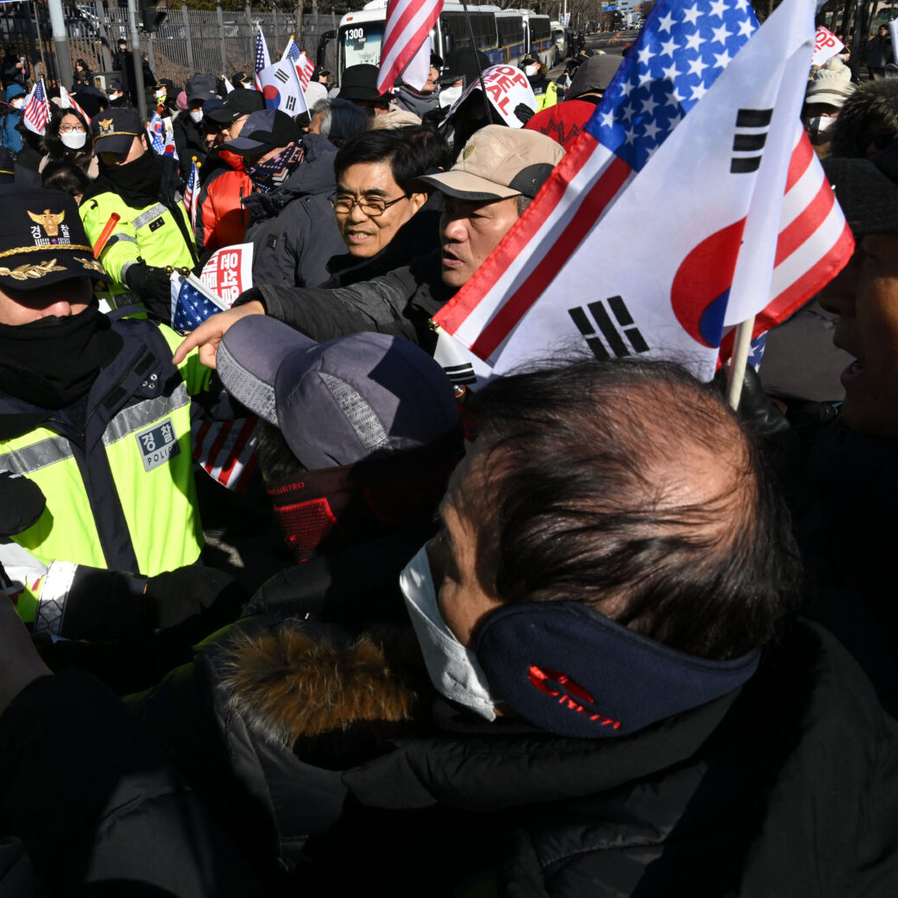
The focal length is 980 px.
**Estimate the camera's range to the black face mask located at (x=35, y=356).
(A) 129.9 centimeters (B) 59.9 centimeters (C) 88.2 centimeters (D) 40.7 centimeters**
A

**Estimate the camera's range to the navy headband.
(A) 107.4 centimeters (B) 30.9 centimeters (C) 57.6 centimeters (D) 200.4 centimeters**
C

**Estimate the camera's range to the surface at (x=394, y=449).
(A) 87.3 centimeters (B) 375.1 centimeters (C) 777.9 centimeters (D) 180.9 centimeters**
A

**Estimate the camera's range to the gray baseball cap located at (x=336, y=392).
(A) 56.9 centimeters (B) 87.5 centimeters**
B

